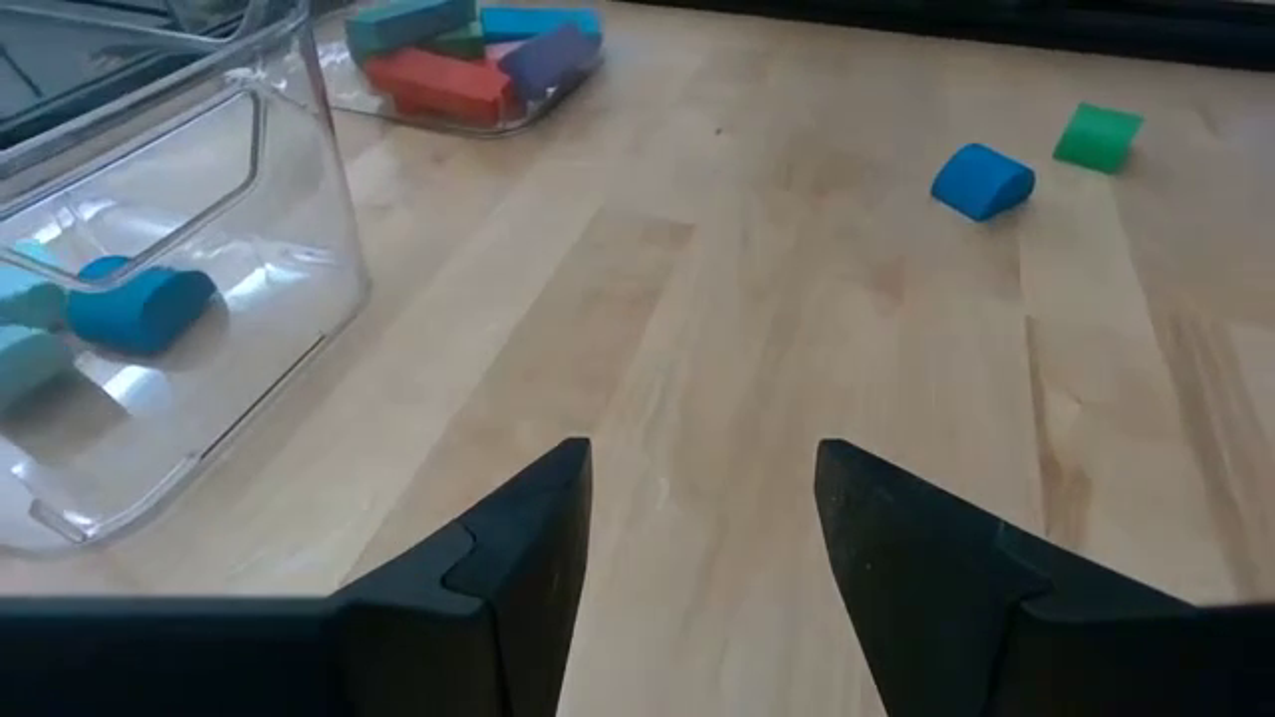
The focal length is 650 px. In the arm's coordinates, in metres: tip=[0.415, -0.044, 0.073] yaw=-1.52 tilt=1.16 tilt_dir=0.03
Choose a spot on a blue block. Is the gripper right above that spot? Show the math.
Blue block: at (981, 180)
Going straight down, the gripper lands at: (675, 659)
Offset right in the image ≈ 0.144 m
Offset up in the image ≈ 0.199 m
Image right, in the arm's axes = (cos(yaw), sin(yaw)) = (cos(-1.52), sin(-1.52)) = (0.051, -0.999)
Image up, in the arm's axes = (-sin(yaw), cos(yaw)) = (0.999, 0.051)
Move = offset right · image right + offset up · image up = 0.144 · (0.051, -0.999) + 0.199 · (0.999, 0.051) = (0.206, -0.134) m
Goal = tip + move = (0.415, -0.044) + (0.206, -0.134) = (0.621, -0.178) m
Length of the move = √(0.206² + (-0.134)²) = 0.246 m
Lined up (within 0.02 m)? 0.246 ≥ 0.02, so no
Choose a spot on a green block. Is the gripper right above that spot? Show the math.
Green block: at (1096, 136)
Going straight down, the gripper lands at: (675, 659)
Offset right in the image ≈ 0.216 m
Offset up in the image ≈ 0.239 m
Image right, in the arm's axes = (cos(yaw), sin(yaw)) = (cos(-1.52), sin(-1.52)) = (0.051, -0.999)
Image up, in the arm's axes = (-sin(yaw), cos(yaw)) = (0.999, 0.051)
Move = offset right · image right + offset up · image up = 0.216 · (0.051, -0.999) + 0.239 · (0.999, 0.051) = (0.250, -0.204) m
Goal = tip + move = (0.415, -0.044) + (0.250, -0.204) = (0.665, -0.248) m
Length of the move = √(0.250² + (-0.204)²) = 0.323 m
Lined up (within 0.02 m)? 0.323 ≥ 0.02, so no
